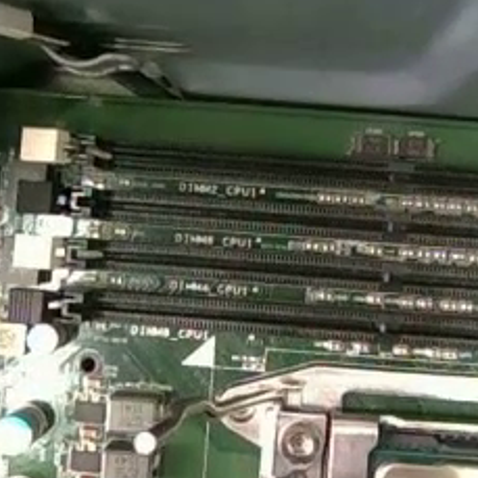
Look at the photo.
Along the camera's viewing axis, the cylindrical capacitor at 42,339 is 163 millimetres out.
